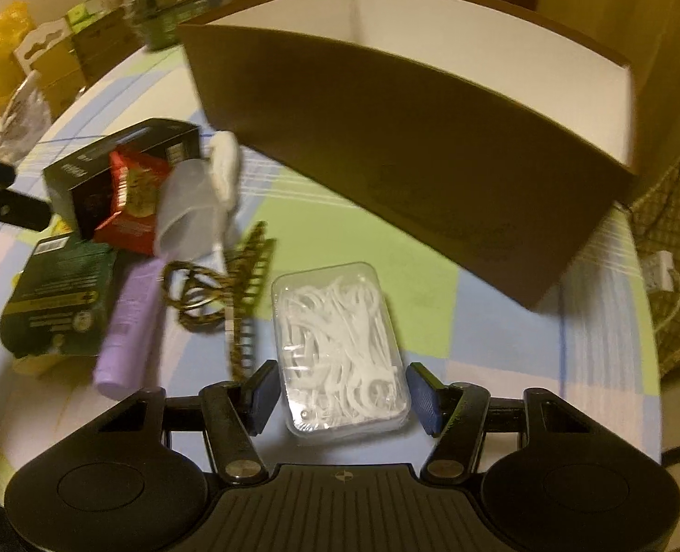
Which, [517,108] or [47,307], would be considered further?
[47,307]

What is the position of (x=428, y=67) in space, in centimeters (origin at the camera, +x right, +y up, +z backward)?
(3.8, 9.1, -12.7)

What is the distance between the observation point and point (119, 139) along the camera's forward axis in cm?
22.6

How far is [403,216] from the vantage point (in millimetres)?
216

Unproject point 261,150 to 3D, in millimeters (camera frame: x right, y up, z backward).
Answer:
(-67, 108, -279)

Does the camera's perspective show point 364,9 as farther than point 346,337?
Yes

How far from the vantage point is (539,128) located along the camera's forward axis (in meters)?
0.112

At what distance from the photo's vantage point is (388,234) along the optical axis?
227 mm

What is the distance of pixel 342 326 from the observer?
143 mm

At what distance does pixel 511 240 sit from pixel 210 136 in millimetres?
287

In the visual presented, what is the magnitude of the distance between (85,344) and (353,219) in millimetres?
190

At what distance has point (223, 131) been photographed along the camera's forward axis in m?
0.297

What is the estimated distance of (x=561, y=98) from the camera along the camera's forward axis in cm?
26.9

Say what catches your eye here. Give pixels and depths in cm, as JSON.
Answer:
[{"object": "lilac tube", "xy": [128, 332], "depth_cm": 16.7}]

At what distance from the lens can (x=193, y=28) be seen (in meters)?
0.204

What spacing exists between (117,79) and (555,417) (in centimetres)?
69.9

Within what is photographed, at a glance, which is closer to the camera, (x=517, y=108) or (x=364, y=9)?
(x=517, y=108)

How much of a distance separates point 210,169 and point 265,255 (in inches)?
3.24
